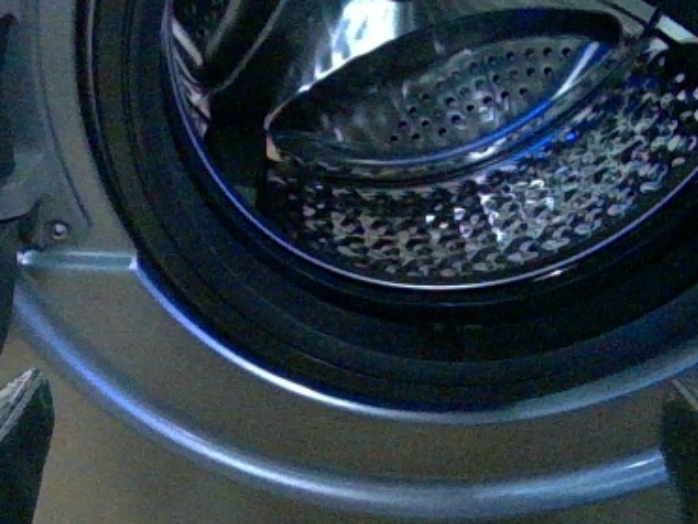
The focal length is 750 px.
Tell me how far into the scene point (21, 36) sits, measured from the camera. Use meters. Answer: 0.292
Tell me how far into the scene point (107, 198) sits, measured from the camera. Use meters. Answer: 0.345
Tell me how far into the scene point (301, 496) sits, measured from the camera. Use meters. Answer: 0.448
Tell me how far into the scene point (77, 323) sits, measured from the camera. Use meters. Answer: 0.380
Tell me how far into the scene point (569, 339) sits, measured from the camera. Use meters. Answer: 0.449
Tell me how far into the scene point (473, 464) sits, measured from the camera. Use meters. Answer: 0.459
